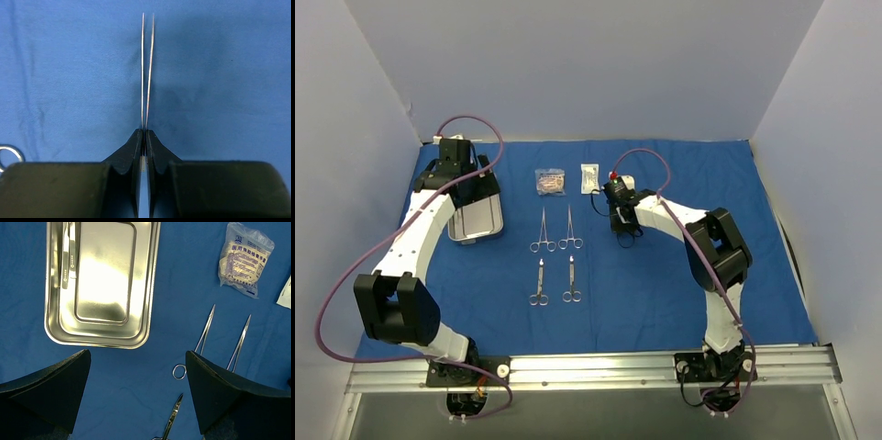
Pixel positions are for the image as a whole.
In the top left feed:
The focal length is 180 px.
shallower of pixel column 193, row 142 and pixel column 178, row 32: pixel column 178, row 32
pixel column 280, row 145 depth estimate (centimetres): 15.8
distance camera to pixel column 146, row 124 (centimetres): 15.1
